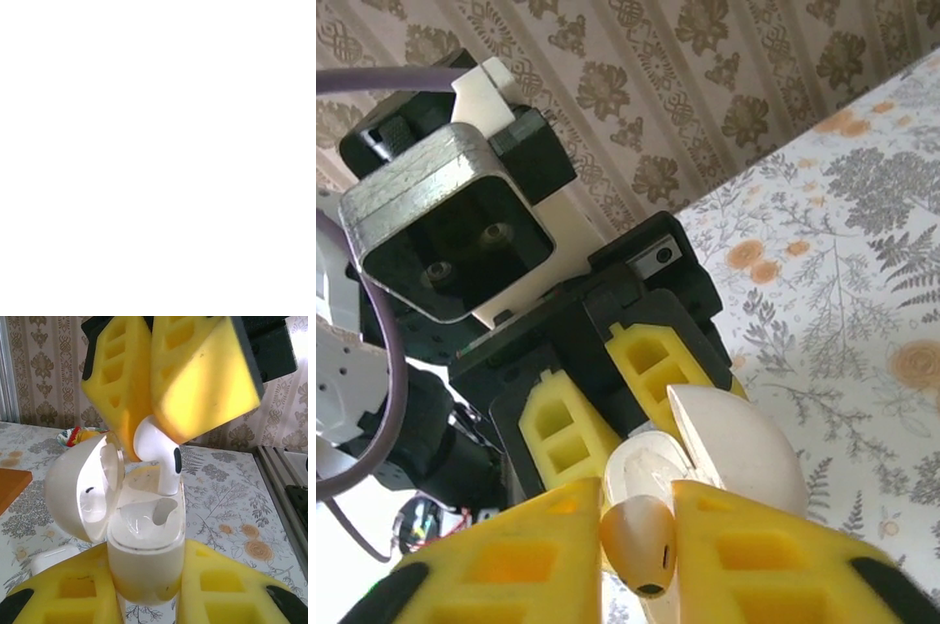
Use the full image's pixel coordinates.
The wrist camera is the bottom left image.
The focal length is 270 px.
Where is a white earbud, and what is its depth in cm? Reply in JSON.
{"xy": [159, 454], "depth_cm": 7.9}
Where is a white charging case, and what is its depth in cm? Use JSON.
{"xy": [146, 552], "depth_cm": 6.1}
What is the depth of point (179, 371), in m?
0.073
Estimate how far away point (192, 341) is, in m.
0.077
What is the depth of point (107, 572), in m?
0.069
